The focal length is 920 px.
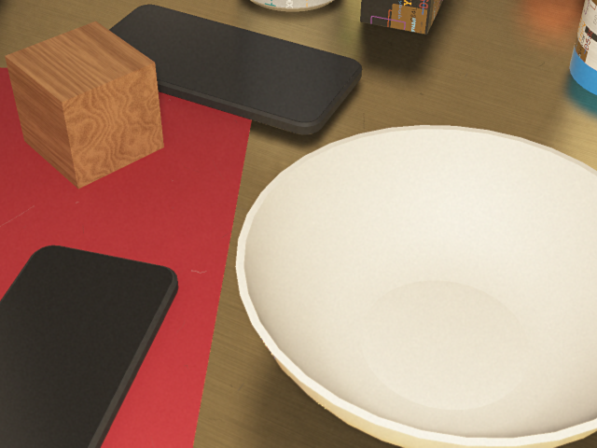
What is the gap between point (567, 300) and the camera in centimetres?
39.3

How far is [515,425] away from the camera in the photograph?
1.149ft

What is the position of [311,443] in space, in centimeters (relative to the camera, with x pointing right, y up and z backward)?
(0.5, -8.4, -35.3)

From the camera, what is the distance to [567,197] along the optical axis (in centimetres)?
40.3

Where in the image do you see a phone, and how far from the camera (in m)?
(241, 69), 0.530 m

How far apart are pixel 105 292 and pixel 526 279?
18.4cm

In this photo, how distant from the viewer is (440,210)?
42.4cm

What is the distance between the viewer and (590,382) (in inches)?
13.98

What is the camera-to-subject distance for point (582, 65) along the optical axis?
0.533 meters

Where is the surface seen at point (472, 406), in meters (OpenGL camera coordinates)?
(0.069, -0.072, -0.362)

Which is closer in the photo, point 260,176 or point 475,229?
point 475,229

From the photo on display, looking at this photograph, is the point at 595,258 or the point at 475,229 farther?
the point at 475,229

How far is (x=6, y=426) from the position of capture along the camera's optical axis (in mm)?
348

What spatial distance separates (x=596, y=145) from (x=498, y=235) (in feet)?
0.381

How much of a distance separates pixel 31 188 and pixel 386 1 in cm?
24.9

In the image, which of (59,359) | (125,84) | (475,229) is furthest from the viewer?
(125,84)

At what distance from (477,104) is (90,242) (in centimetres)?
23.1

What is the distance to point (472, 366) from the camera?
1.237ft

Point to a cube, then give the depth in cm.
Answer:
(87, 102), 43.8 cm

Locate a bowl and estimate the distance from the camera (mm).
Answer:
[462, 288], 410 mm
